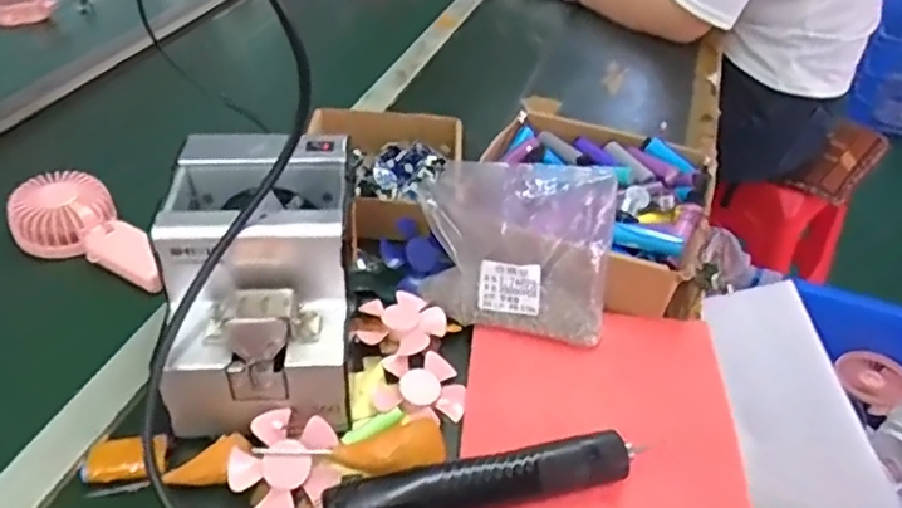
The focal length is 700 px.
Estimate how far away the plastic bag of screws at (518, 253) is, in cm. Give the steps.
Opposite edges: (419, 202), (616, 202)
Physical size ≈ 16.5 cm
Size in the image = 616 - 419 = 197 px
Distance = focal length * physical size / size in the image = 700 * 16.5 / 197 = 58.6 cm
